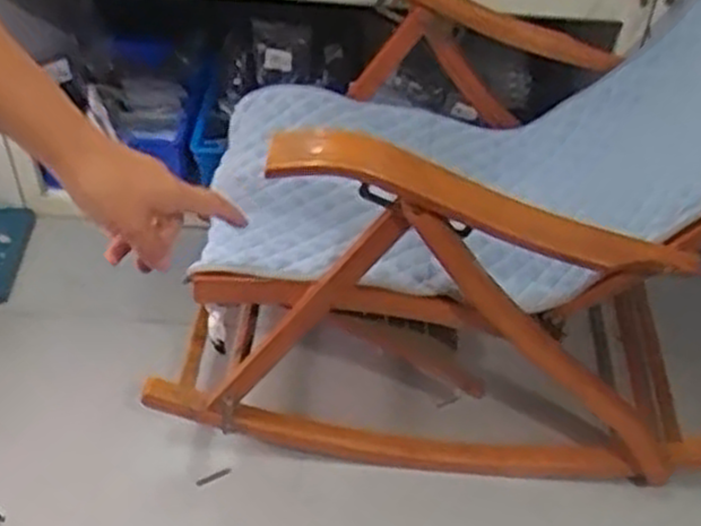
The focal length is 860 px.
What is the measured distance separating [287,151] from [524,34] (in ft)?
1.996

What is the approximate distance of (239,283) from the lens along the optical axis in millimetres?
1207

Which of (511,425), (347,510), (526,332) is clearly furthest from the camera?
(511,425)

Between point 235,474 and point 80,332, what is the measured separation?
451 millimetres

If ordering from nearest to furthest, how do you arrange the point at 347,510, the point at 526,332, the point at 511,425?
the point at 526,332
the point at 347,510
the point at 511,425

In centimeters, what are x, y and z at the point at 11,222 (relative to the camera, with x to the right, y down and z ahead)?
(-69.5, -7.7, 180.6)

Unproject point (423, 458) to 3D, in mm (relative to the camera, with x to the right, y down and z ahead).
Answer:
(123, 328, 1397)

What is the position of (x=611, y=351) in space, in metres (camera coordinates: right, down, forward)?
(0.472, 0.162, 1.522)

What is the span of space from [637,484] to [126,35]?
1473mm

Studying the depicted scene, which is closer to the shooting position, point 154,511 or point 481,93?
point 154,511

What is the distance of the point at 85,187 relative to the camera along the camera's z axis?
0.525 meters

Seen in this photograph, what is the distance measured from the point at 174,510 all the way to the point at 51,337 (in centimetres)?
45.5

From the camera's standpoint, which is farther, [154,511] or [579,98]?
[579,98]

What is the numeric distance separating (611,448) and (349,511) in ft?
1.561

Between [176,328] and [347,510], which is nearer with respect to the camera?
[347,510]

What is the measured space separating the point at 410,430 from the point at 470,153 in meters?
0.507

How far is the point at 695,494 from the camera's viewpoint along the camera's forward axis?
1364mm

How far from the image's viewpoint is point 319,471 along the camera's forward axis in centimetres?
138.4

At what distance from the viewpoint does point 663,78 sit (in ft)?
4.531

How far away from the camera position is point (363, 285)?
48.32 inches

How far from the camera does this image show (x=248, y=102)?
1.522 metres

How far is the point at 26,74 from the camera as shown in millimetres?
485

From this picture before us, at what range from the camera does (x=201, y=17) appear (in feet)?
6.595
